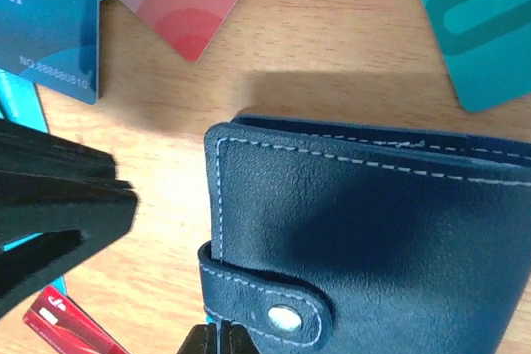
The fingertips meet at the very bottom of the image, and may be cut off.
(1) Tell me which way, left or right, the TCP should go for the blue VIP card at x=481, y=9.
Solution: Right.
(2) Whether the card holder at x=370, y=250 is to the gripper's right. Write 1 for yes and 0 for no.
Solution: 1
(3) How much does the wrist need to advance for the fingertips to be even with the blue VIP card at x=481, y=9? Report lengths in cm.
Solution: 1.4 centimetres.
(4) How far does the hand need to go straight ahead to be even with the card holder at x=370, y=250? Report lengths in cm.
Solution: 0.5 centimetres.
